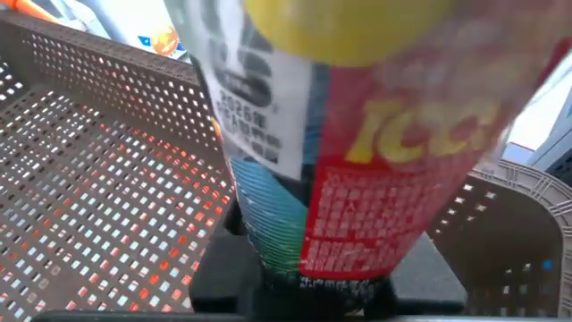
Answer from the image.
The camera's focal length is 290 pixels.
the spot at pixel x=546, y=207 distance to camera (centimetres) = 15
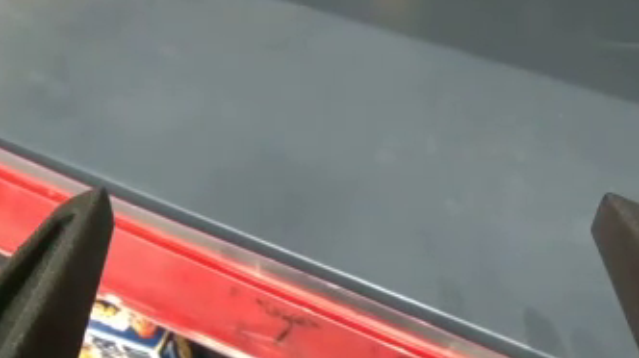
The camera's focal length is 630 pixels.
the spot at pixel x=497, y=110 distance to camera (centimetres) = 33
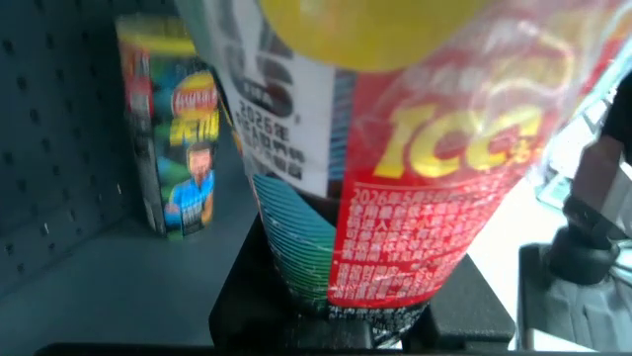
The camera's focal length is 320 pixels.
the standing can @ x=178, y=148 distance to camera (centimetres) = 28
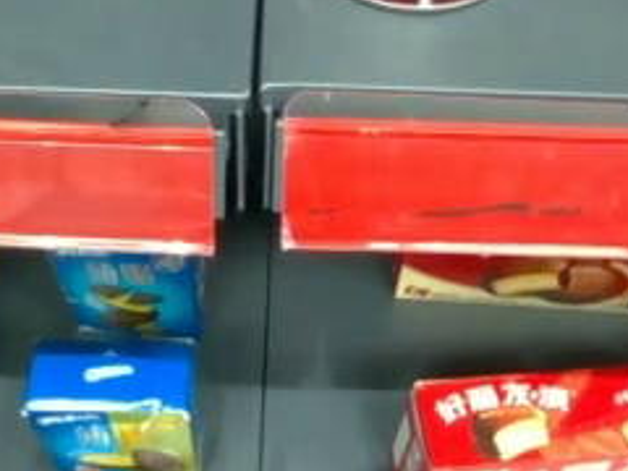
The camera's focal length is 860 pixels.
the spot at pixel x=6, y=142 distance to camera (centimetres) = 23
